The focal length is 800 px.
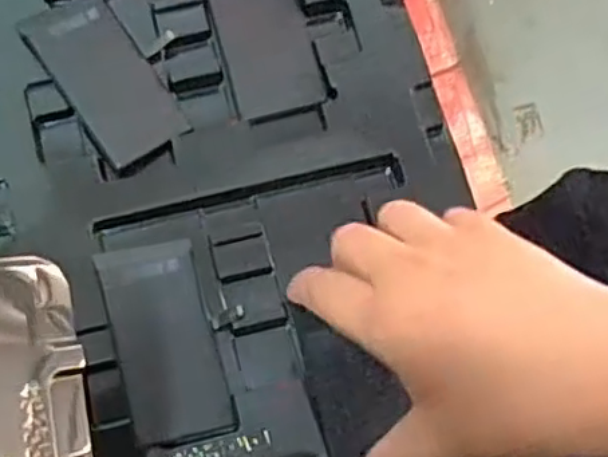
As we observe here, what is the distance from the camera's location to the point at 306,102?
1.281 feet

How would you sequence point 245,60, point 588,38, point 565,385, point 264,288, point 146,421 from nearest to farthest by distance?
point 565,385 < point 146,421 < point 264,288 < point 245,60 < point 588,38

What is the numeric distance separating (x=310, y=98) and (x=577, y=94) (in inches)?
32.88

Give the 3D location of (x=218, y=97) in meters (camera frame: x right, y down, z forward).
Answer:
(-0.042, -0.064, 0.391)

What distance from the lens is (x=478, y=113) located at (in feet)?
3.67

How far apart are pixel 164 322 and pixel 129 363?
2.4 centimetres

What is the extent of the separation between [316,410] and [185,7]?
0.679ft

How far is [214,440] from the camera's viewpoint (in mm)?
333

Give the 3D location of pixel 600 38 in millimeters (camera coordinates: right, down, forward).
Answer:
(407, -263, 1163)

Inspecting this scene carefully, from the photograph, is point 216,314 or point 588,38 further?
point 588,38

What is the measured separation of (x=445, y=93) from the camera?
1091mm

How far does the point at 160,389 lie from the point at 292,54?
0.18 m

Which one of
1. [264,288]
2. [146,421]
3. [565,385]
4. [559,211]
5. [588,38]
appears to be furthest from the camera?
[588,38]

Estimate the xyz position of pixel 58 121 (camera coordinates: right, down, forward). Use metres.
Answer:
(-0.118, -0.051, 0.375)

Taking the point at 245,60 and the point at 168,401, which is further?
the point at 245,60

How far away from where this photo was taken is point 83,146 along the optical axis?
372 mm

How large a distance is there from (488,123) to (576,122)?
0.12m

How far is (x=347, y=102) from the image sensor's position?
1.280ft

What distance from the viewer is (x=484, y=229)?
1.022 ft

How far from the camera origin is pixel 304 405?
0.35 metres

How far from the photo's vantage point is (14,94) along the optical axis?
0.38m

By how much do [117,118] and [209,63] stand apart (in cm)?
5.4

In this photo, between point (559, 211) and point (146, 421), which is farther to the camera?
point (559, 211)
